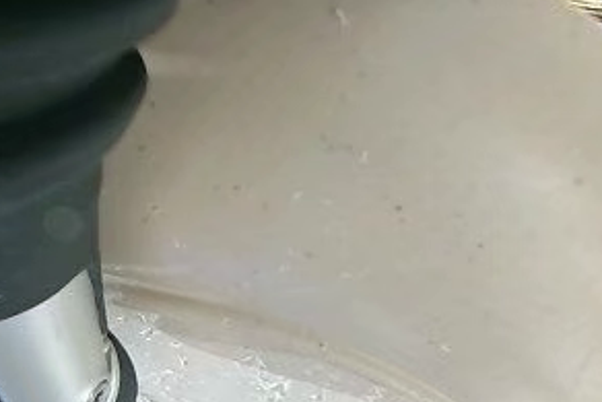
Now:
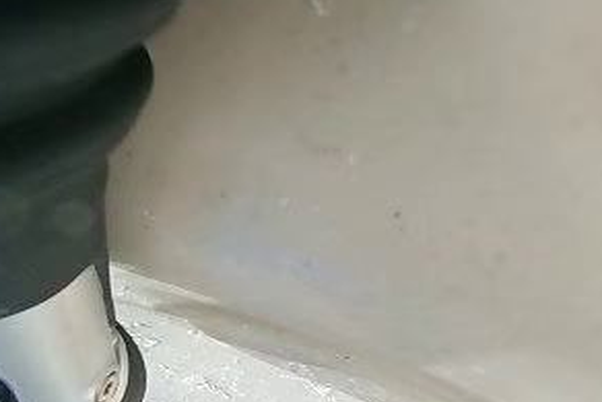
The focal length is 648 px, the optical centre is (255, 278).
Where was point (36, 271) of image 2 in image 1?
on the gripper
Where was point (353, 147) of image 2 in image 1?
moved
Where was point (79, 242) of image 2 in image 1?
on the gripper
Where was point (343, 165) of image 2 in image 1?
moved
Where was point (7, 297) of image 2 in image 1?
on the gripper
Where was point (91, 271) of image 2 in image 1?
on the gripper
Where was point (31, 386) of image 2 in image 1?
on the gripper
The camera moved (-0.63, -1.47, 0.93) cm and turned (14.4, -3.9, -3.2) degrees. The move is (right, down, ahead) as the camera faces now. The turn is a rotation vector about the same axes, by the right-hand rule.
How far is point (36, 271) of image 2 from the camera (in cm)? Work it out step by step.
Same point in image 1: it moves with the camera, so can't triangulate
Estimated depth ≈ 8.0 cm
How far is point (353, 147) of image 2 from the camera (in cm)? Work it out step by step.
Same point in image 1: it moved, so can't triangulate
Estimated depth ≈ 7.8 cm
